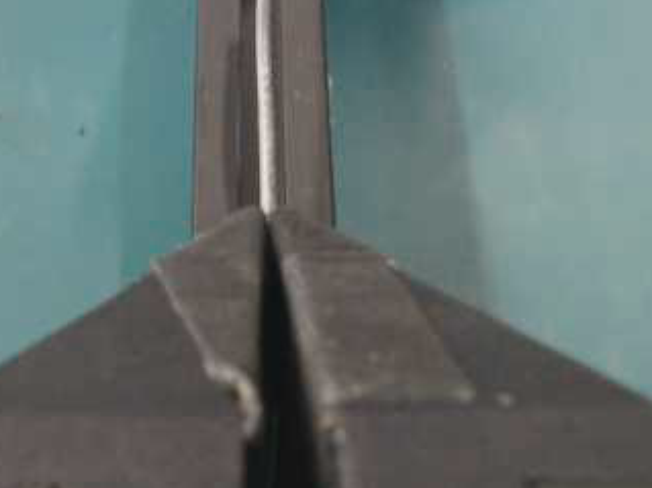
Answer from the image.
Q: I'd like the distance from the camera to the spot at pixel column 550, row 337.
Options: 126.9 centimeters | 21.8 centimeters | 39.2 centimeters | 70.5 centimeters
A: 21.8 centimeters
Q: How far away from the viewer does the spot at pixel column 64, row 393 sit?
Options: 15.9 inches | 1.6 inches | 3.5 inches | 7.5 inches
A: 3.5 inches
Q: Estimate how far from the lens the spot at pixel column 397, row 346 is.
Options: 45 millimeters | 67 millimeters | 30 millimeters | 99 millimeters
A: 99 millimeters
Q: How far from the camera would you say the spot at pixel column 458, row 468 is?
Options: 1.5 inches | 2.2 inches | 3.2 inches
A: 3.2 inches
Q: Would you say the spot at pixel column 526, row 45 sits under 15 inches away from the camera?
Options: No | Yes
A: Yes
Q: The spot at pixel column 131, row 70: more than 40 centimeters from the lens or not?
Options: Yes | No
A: No
